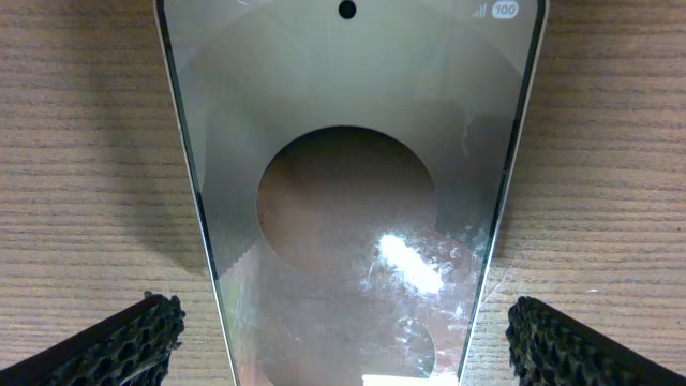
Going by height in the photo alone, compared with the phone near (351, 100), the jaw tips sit lower.
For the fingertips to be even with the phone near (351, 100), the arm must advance 0.4 inches.
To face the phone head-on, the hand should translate 0.1 inches to the right and 2.2 inches up.
